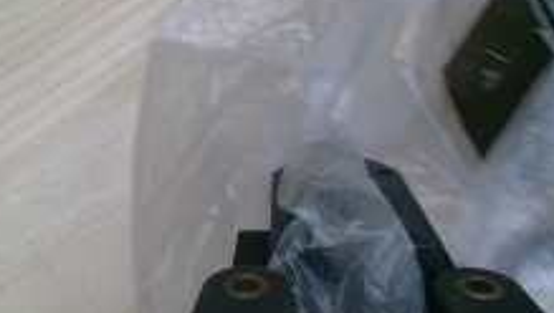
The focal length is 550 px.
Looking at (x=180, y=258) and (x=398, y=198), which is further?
(x=180, y=258)

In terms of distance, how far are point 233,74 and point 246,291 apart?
0.328ft

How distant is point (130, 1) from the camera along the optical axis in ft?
0.587

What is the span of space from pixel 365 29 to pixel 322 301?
0.105 m

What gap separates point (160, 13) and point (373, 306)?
0.418 feet

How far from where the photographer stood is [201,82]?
166mm

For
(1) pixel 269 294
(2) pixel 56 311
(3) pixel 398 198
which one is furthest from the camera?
(2) pixel 56 311

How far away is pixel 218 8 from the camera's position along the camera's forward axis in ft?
0.569

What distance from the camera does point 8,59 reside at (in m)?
0.172

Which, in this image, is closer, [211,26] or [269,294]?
[269,294]

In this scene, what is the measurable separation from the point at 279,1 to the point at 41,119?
0.079 metres

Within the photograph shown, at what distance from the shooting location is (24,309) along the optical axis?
5.84 inches

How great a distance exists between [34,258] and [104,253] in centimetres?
2.0

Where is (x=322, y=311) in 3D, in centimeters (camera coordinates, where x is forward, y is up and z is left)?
(8.6, -2.5, -0.7)

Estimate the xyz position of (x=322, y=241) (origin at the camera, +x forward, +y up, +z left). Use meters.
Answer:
(0.090, -0.014, -0.008)

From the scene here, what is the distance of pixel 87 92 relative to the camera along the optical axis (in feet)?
0.554

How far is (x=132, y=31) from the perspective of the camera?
17.6 centimetres

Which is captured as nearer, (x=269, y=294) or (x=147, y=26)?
(x=269, y=294)

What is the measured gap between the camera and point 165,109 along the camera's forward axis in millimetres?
166

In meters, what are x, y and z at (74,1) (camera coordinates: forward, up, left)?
(0.179, 0.048, 0.063)

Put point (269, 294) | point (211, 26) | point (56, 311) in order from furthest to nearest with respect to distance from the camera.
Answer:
point (211, 26) → point (56, 311) → point (269, 294)

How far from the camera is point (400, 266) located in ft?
0.273

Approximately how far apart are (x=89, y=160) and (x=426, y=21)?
0.110 meters
